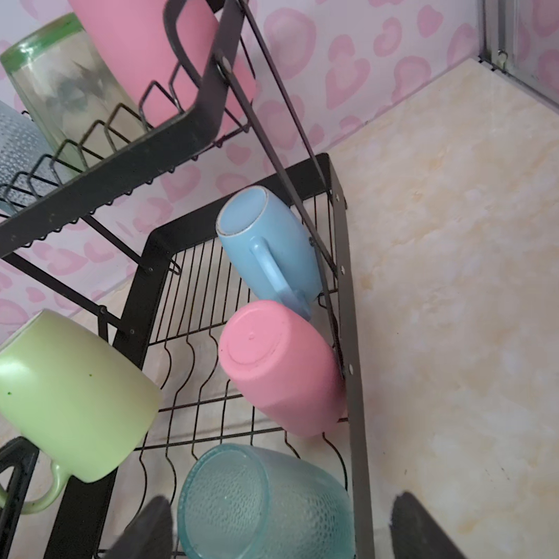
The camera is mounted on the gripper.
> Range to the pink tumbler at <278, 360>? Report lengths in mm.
226mm.
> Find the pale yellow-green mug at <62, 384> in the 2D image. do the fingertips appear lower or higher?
Lower.
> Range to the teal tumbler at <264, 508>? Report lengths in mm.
173mm.
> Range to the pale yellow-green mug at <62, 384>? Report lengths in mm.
229mm.
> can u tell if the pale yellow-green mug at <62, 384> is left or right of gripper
Left.
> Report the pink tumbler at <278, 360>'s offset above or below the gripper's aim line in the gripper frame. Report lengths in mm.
Down 37mm.
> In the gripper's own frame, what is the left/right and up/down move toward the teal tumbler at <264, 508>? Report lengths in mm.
Left 7mm, down 68mm.
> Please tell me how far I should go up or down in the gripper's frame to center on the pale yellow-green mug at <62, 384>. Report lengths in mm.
Down 52mm.
